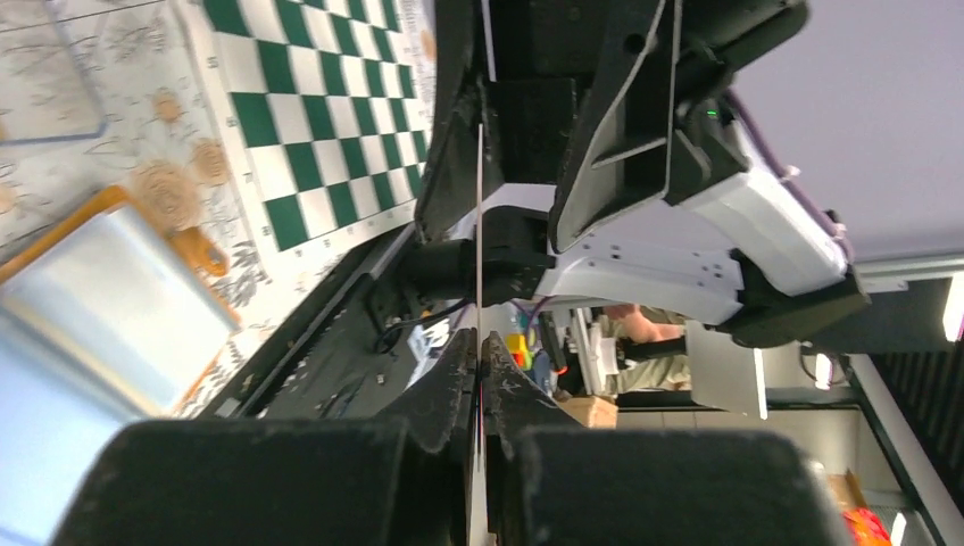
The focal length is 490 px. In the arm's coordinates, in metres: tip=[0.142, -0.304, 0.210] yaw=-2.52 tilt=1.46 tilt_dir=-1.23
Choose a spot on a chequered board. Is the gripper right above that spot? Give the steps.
Chequered board: at (309, 61)
Going straight down, the gripper lands at: (76, 379)
Offset right in the picture: about 0.097 m
Offset up in the picture: about 0.282 m
Picture right, in the arm's axes = (cos(yaw), sin(yaw)) = (cos(-2.52), sin(-2.52)) = (-0.813, -0.582)
Picture up, in the arm's axes = (-sin(yaw), cos(yaw)) = (0.582, -0.813)
Move = offset right * picture right + offset up * picture up = 0.097 * (-0.813, -0.582) + 0.282 * (0.582, -0.813) = (0.085, -0.286) m
New position = tip + move = (0.142, -0.304) + (0.085, -0.286) = (0.227, -0.590) m
Distance to move = sqrt(0.085^2 + (-0.286)^2) = 0.298 m
Lined up (within 0.02 m)? 0.298 >= 0.02, so no
